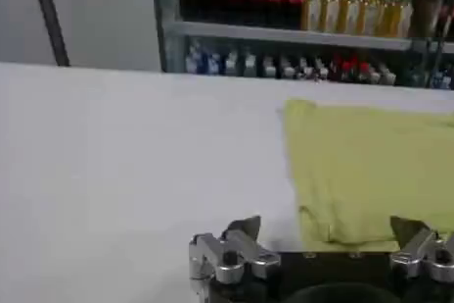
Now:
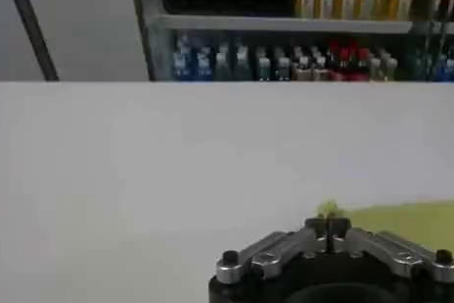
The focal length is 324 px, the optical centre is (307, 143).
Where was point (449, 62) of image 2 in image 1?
[445, 79]
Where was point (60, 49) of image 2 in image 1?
[77, 50]
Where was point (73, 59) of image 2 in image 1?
[89, 60]
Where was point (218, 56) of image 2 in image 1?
[228, 62]
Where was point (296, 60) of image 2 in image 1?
[301, 70]
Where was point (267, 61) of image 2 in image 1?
[273, 69]
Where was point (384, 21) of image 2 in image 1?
[384, 38]
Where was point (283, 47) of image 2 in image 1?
[289, 58]
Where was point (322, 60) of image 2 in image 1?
[325, 71]
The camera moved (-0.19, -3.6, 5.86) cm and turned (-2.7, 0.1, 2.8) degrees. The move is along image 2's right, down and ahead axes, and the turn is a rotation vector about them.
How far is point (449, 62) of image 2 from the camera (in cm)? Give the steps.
Same point in image 1: (445, 79)
Lens distortion: small
Corrected for the turn = (445, 79) rotated by (2.7, -0.1, -2.8) degrees = (442, 56)
Disparity in x = 442 - 449 = -7 px, too small to triangulate
Estimated depth: about 131.0 cm
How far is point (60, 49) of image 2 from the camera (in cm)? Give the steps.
Same point in image 1: (77, 50)
Lens distortion: small
Corrected for the turn = (77, 50) rotated by (2.7, -0.1, -2.8) degrees = (68, 45)
Disparity in x = 68 - 60 = 8 px, too small to triangulate
Estimated depth: about 152.3 cm
